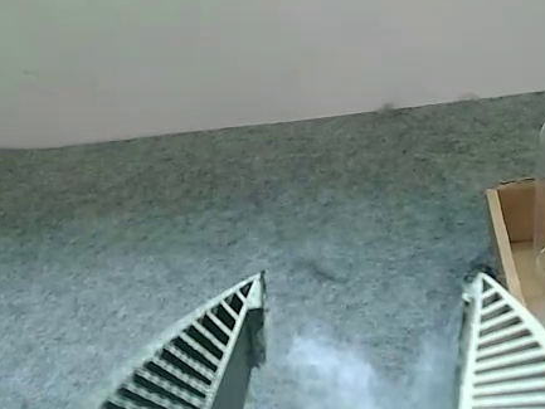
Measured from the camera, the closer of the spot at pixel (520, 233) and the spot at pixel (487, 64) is the spot at pixel (520, 233).
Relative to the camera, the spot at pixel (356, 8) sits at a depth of 16.8 inches.
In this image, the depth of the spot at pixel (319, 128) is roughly 18.6 inches.
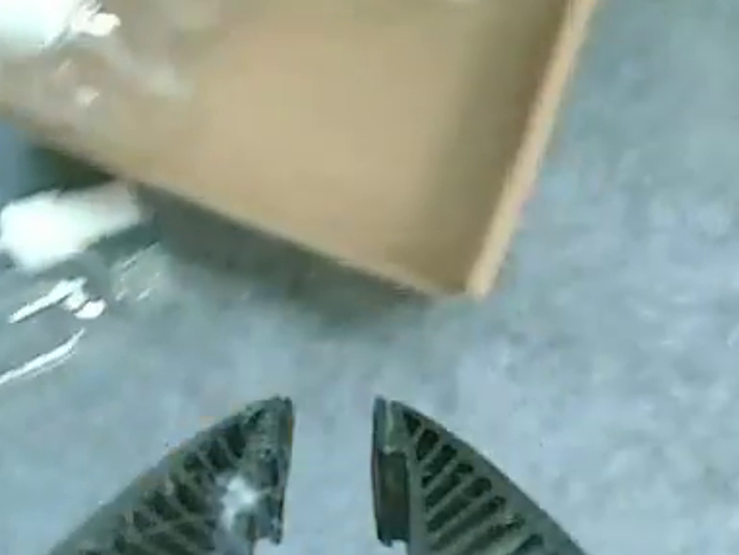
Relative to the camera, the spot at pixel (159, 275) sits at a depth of 11.3 inches.
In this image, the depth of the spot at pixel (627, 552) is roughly 11.3 inches.
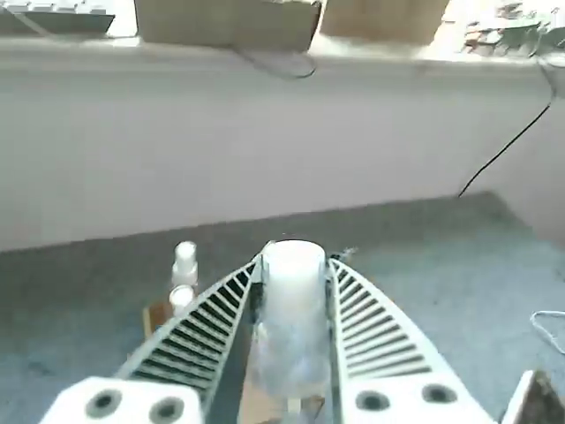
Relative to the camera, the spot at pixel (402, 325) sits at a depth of 3.8 inches.
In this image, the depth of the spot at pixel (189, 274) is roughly 14.3 inches.
